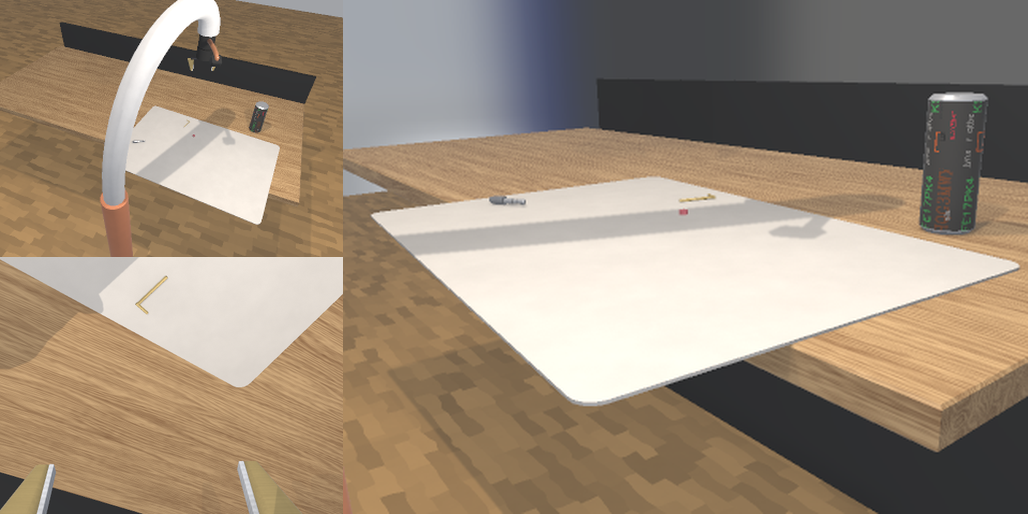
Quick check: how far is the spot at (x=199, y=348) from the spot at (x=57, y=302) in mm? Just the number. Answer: 185
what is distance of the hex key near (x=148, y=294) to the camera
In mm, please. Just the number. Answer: 409
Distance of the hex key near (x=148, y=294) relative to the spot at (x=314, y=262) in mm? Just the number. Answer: 186
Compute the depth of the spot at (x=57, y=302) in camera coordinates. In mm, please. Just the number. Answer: 409
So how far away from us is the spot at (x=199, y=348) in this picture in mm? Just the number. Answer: 466
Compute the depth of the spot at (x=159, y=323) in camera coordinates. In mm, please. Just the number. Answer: 438
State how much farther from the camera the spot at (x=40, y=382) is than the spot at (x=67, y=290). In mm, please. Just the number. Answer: 80
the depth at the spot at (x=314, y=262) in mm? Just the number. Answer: 409
